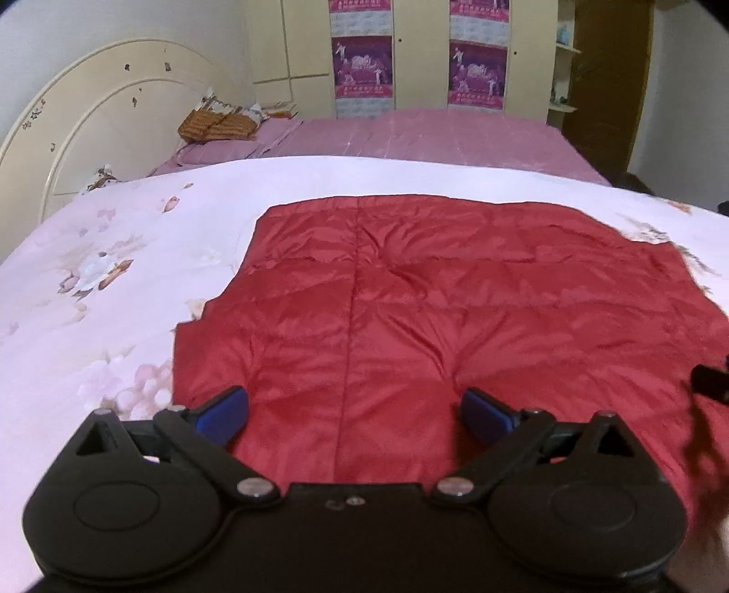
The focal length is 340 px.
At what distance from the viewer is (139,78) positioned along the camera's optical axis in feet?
2.817

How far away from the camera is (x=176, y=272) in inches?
11.30

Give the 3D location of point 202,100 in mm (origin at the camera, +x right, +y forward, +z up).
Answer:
(-771, 1307, 1057)

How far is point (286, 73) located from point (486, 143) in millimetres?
1409

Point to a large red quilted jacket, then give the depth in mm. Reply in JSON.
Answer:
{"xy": [433, 310], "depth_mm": 208}

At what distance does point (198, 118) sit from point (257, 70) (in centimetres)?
82.8

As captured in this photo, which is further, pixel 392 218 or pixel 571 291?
pixel 392 218

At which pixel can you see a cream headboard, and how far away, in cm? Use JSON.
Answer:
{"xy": [105, 114], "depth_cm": 76.5}

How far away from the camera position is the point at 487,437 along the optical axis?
115 mm

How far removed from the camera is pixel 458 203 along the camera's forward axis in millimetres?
284

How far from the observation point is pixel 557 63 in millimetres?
1713

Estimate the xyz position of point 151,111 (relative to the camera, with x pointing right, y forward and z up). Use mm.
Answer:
(-833, 999, 812)

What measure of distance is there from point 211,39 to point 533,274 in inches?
76.23

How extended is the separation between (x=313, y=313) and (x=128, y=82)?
4.373 ft

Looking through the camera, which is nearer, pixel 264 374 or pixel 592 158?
pixel 264 374

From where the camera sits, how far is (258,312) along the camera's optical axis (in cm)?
20.9

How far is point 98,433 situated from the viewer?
0.074 metres

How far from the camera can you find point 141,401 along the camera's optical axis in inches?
7.62

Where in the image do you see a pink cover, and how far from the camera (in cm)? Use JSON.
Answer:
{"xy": [433, 137], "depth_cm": 123.9}

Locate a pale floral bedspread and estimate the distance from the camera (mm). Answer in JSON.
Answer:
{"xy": [114, 283], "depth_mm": 282}

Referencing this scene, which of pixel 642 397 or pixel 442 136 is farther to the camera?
pixel 442 136
